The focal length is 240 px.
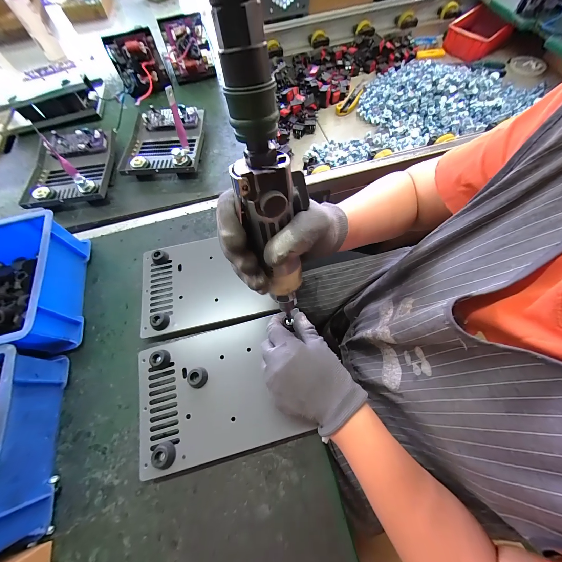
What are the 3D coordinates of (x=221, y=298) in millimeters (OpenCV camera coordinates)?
(-89, 27, 360)

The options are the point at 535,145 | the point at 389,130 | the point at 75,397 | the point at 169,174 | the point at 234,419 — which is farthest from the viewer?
the point at 389,130

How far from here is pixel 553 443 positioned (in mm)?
152

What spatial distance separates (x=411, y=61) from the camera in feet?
2.360

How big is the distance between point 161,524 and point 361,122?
0.873 m

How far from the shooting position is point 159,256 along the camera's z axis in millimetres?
384

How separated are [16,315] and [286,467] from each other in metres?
0.421

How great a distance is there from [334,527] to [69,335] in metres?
0.415

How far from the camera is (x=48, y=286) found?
32.3 cm

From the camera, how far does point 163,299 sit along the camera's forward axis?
366mm

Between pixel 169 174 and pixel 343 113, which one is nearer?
pixel 169 174

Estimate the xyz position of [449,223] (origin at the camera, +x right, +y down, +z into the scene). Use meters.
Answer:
(0.179, -0.061, 0.254)

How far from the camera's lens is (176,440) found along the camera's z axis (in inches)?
11.24

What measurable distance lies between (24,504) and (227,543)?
0.219 meters

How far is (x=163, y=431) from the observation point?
0.292 metres

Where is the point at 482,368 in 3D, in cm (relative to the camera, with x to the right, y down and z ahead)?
(17.2, 7.5, 20.4)

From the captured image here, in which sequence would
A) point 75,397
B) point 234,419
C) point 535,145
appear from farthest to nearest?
point 75,397 → point 234,419 → point 535,145

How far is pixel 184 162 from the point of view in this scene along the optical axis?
1.527ft

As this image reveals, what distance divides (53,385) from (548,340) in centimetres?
51.8

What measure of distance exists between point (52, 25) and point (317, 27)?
2.966 ft

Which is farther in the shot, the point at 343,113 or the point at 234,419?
the point at 343,113

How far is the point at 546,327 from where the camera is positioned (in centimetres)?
16.9

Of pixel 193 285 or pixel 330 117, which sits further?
pixel 330 117
